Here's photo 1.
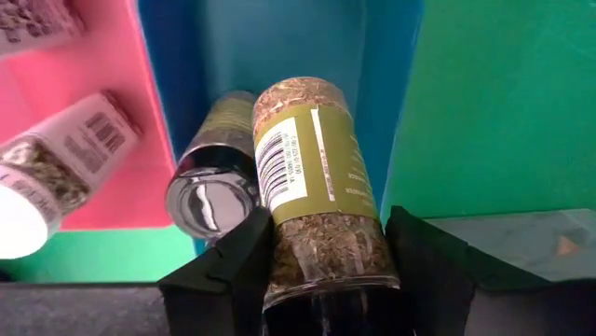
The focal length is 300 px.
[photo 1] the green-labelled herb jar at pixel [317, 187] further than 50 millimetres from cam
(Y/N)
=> Y
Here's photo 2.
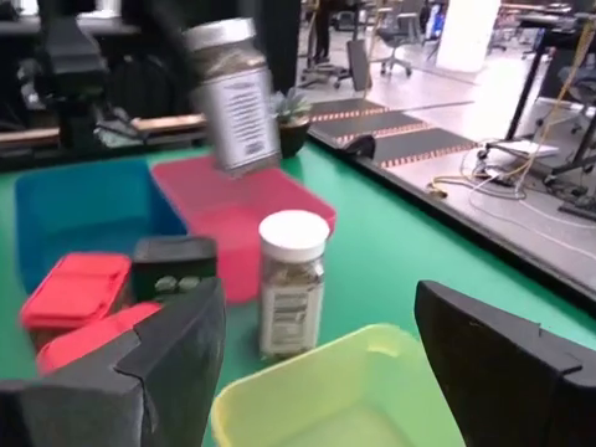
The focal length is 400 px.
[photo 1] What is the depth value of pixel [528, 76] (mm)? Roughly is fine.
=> 227 millimetres, roughly.
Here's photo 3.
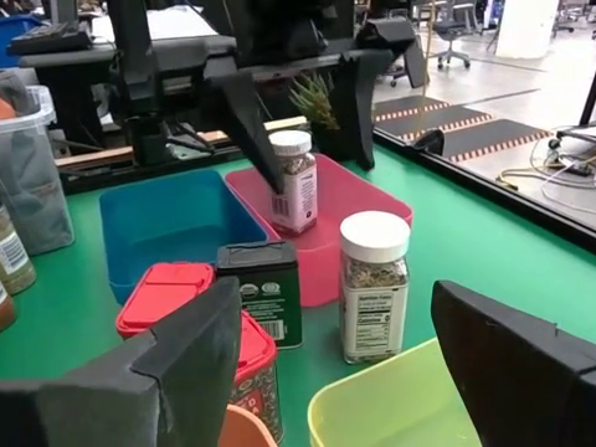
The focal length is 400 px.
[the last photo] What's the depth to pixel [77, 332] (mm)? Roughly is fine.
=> It's roughly 342 millimetres from the lens.
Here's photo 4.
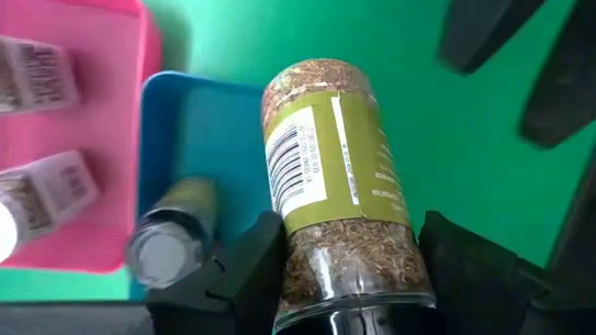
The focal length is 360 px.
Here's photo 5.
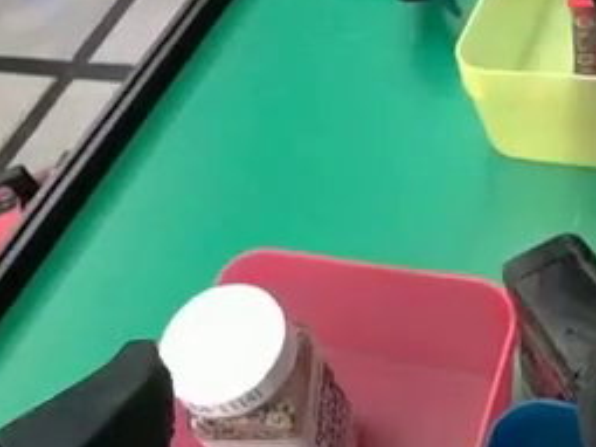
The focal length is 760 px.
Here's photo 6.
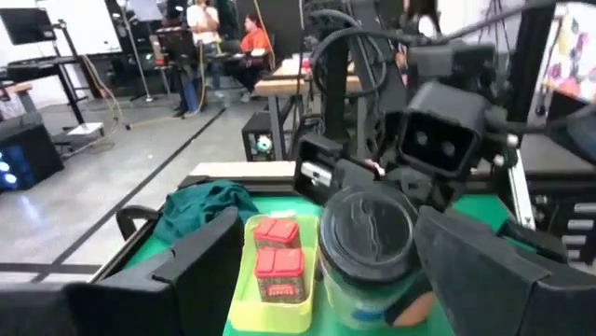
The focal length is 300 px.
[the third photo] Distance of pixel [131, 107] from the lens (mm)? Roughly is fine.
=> I'd estimate 544 millimetres.
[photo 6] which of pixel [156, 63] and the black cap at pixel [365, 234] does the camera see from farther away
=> Pixel [156, 63].
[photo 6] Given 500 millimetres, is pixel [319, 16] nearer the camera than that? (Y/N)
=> Y
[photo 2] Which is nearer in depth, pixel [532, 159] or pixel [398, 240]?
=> Pixel [398, 240] is nearer the lens.
